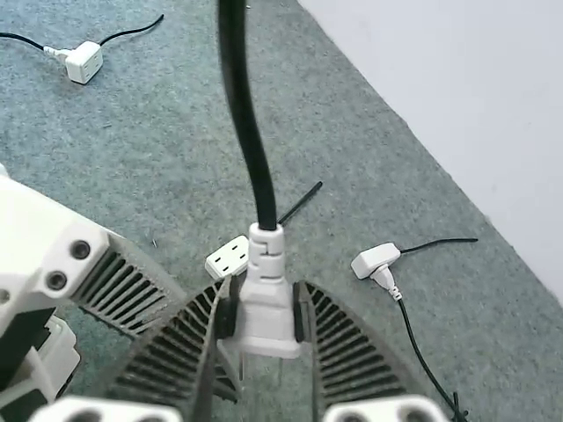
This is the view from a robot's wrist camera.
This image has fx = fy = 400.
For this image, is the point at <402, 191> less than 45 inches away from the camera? Yep.
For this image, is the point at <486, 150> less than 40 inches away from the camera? Yep.
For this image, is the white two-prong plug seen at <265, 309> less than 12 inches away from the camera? Yep.
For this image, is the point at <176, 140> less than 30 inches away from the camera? Yep.
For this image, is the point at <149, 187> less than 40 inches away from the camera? Yep.
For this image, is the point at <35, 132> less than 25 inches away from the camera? Yep.
